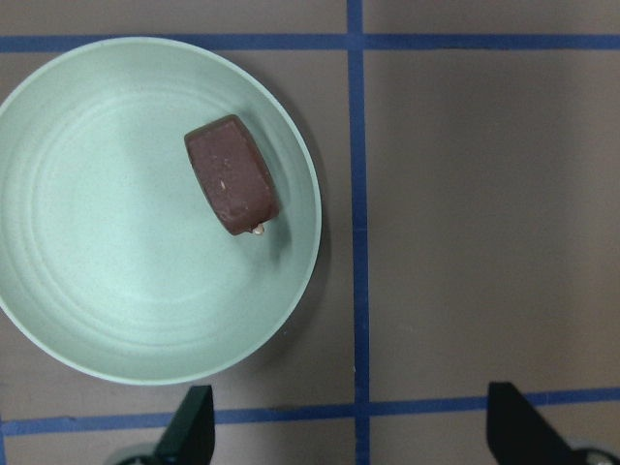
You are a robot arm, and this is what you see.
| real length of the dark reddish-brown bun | 0.066 m |
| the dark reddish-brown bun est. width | 0.037 m |
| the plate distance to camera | 0.280 m |
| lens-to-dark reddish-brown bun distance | 0.239 m |
